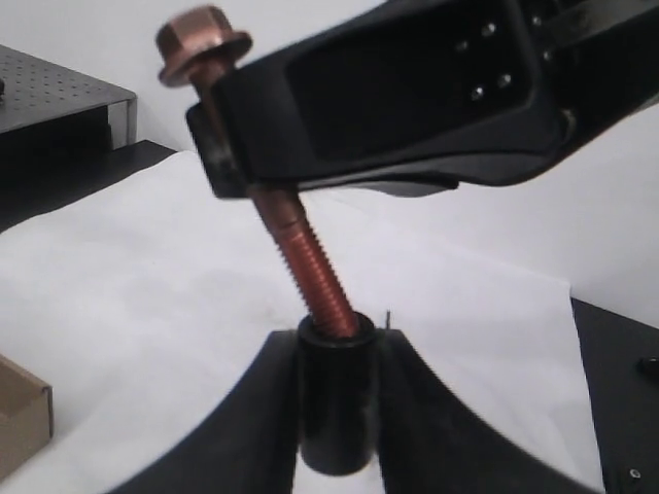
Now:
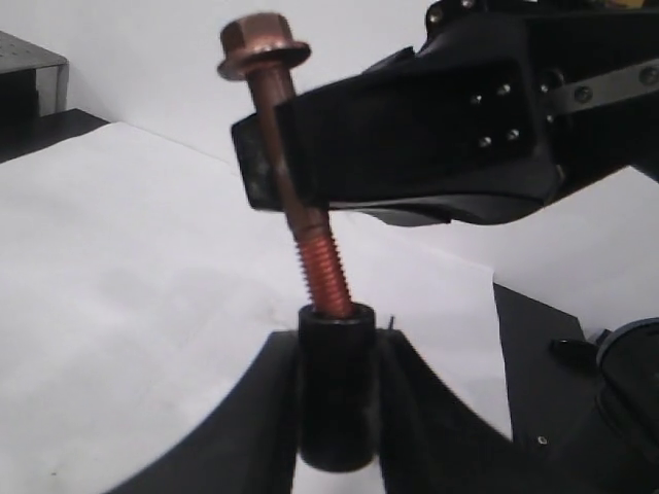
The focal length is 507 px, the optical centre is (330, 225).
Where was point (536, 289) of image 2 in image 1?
[621, 303]
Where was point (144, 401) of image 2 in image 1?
hidden
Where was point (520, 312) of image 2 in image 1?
[604, 329]
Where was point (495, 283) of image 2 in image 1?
[574, 298]
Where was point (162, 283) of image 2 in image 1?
[230, 310]
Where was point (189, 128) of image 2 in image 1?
hidden
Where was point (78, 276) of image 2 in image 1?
[153, 306]
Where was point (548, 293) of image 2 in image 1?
[634, 307]
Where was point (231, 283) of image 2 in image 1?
[296, 308]
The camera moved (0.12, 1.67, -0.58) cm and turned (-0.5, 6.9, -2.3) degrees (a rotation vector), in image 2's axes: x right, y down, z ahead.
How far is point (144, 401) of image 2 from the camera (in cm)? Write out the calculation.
Same point in image 1: hidden, so can't triangulate
Estimated depth: about 35.6 cm
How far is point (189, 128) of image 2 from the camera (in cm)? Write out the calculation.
Same point in image 1: hidden, so can't triangulate
Estimated depth: about 63.7 cm
